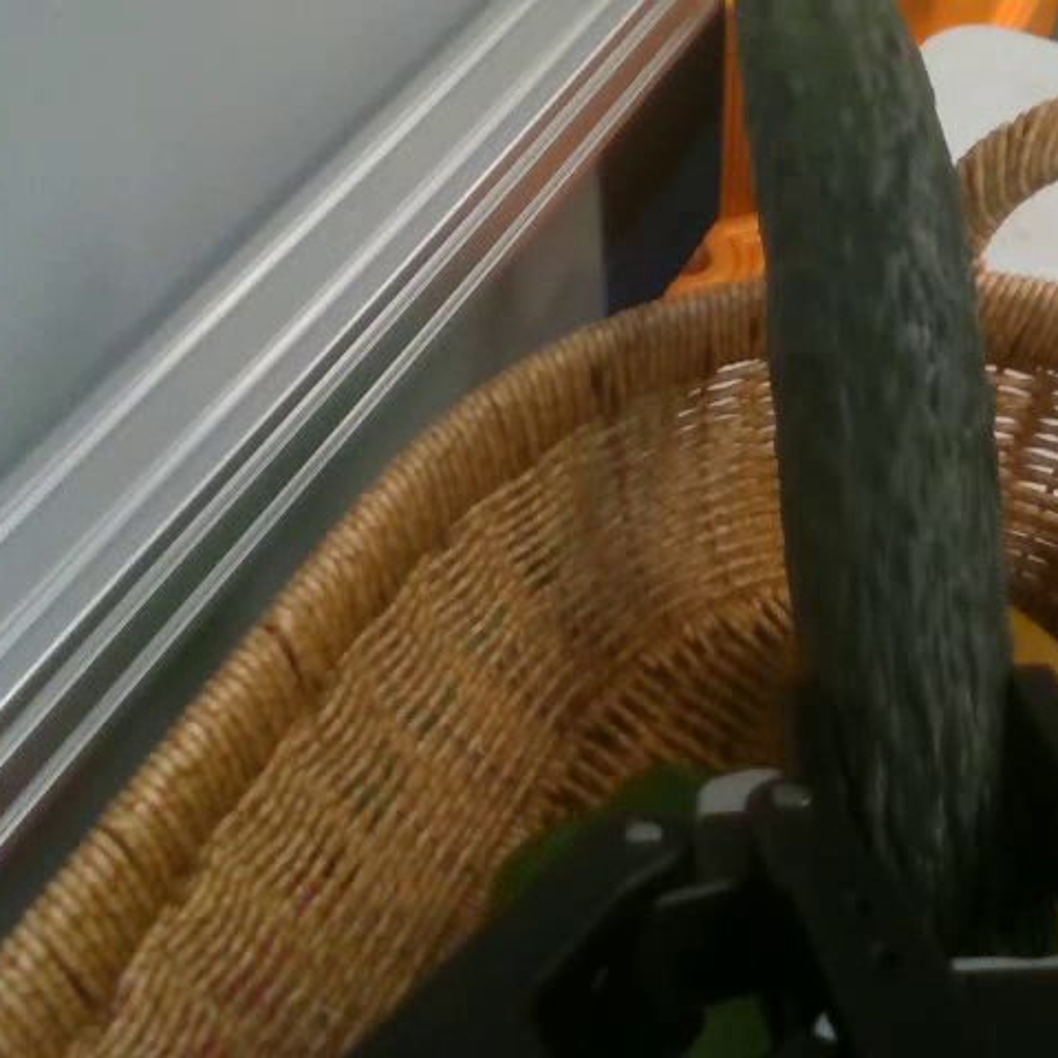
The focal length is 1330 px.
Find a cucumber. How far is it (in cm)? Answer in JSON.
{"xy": [882, 395], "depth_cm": 15.8}
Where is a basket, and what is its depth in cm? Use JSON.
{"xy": [543, 616], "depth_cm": 31.2}
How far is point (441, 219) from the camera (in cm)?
43.6
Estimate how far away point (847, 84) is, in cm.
16.2
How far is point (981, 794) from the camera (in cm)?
15.7
